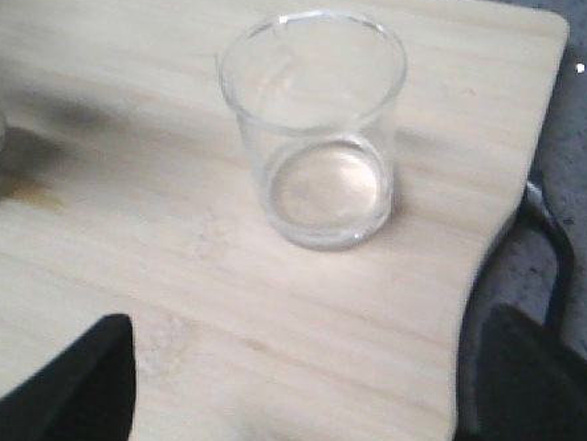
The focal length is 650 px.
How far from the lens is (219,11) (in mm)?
279

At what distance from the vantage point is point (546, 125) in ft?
0.82

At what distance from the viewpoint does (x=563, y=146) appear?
243 millimetres

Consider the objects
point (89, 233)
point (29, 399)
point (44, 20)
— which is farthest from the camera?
point (44, 20)

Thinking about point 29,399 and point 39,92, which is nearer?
point 29,399

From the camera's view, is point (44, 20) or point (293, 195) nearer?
point (293, 195)

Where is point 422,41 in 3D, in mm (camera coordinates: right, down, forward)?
(52, -72, 256)

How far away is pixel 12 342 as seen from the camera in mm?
198

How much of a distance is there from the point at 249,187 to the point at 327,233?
34 mm

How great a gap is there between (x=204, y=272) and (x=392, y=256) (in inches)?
2.32

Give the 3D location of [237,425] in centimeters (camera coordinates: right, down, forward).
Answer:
(-1.5, 5.4, 17.7)

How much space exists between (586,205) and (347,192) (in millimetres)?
87

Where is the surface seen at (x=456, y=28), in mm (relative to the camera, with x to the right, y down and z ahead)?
(66, -78, 259)

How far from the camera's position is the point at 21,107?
25.5cm

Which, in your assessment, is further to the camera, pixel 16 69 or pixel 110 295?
pixel 16 69

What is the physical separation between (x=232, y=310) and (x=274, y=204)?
0.04 m

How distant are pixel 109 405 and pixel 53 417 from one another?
1.9cm

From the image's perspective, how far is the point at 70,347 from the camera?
0.10 m

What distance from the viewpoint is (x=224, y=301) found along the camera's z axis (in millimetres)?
199

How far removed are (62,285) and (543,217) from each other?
0.16m

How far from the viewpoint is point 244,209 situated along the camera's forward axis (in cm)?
21.7

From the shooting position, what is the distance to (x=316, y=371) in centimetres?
18.4

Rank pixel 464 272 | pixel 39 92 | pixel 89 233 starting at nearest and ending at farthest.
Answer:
pixel 464 272, pixel 89 233, pixel 39 92
